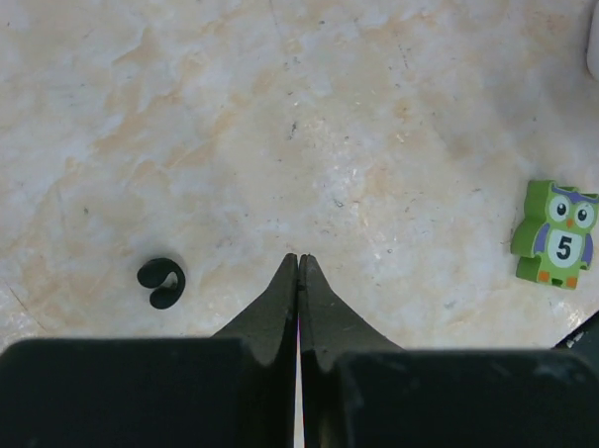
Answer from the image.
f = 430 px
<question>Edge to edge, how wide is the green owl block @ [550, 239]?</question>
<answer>5.3 cm.</answer>
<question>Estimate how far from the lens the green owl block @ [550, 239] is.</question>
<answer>28.6 cm.</answer>
